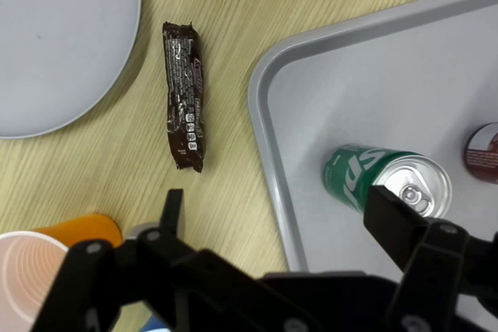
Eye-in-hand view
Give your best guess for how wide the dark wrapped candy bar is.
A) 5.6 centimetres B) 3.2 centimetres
B
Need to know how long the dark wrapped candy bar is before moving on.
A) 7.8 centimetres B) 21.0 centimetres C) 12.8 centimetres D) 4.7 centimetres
C
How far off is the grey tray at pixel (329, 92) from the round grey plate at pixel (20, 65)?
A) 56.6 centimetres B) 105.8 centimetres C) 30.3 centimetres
C
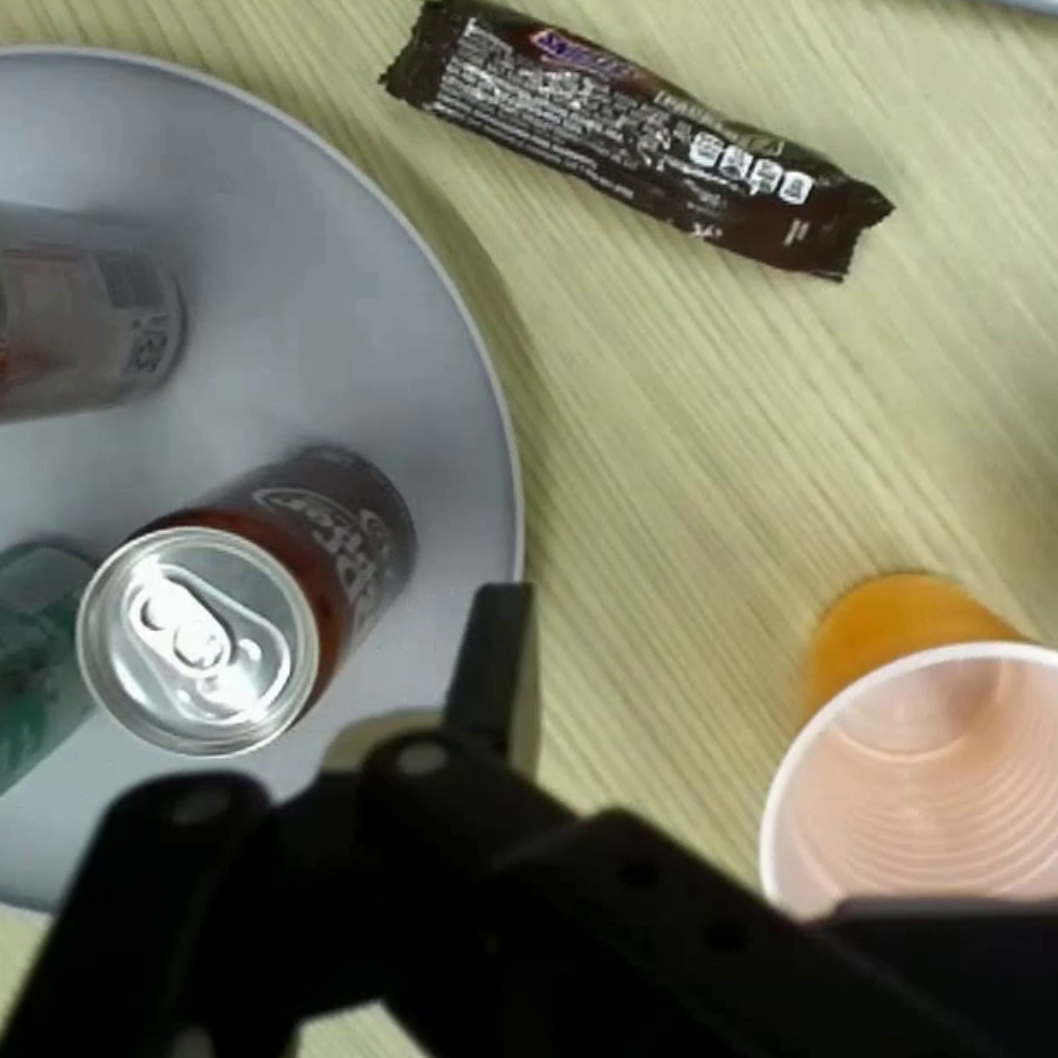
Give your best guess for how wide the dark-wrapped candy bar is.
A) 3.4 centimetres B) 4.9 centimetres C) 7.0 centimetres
A
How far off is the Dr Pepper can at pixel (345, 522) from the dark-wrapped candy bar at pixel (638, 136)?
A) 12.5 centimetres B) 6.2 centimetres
A
